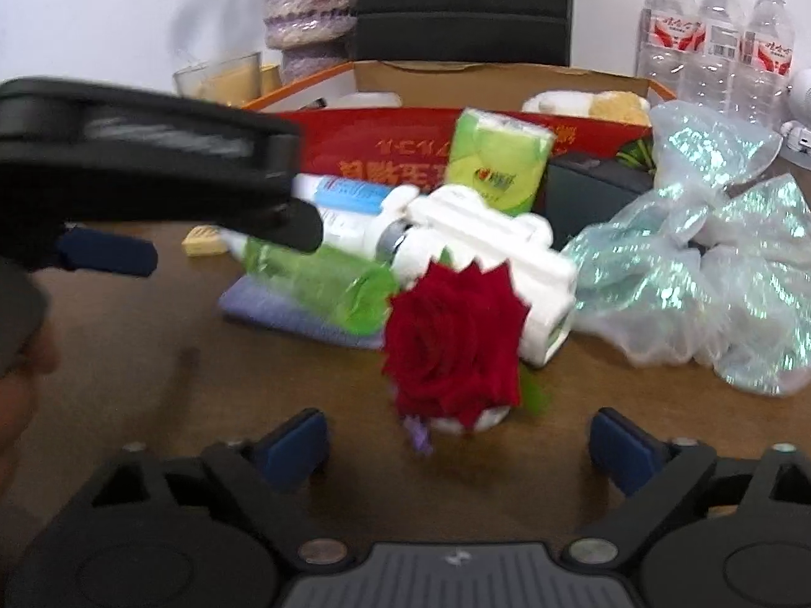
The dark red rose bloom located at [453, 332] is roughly 4.5 cm across.
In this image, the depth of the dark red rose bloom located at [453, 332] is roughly 14.5 cm.
